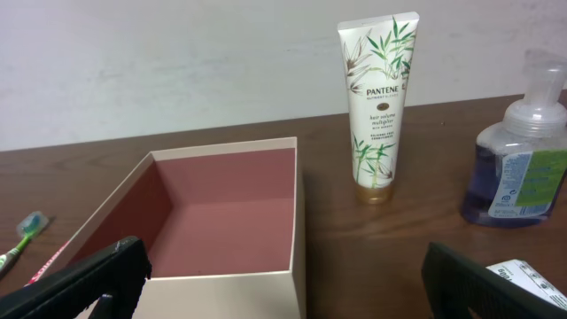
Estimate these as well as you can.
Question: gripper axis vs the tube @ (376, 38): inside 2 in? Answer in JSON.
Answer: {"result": false}

